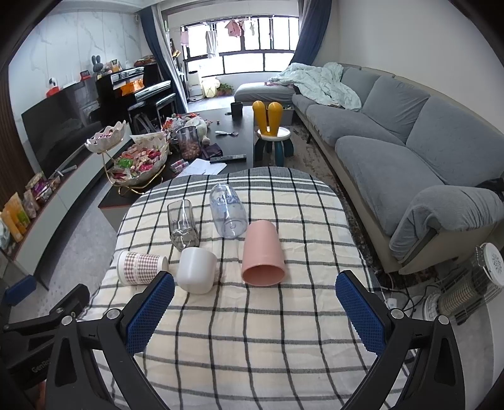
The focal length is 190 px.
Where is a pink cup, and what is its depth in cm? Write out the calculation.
Location: (260, 273)
Opposite edges: (263, 220), (263, 286)
Apparent size = 286 − 220 = 66 px
True size ≈ 12.1 cm
Distance from the camera = focal length × true size / apparent size = 190 × 12.1 / 66 = 34.8 cm
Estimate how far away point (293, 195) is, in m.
0.498
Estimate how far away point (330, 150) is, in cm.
120.5
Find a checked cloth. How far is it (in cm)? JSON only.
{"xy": [238, 345], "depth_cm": 26.1}
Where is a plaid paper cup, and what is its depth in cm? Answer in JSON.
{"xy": [135, 268], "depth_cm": 29.8}
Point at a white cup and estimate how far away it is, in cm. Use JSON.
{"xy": [197, 265], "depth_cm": 30.8}
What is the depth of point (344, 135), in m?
1.065
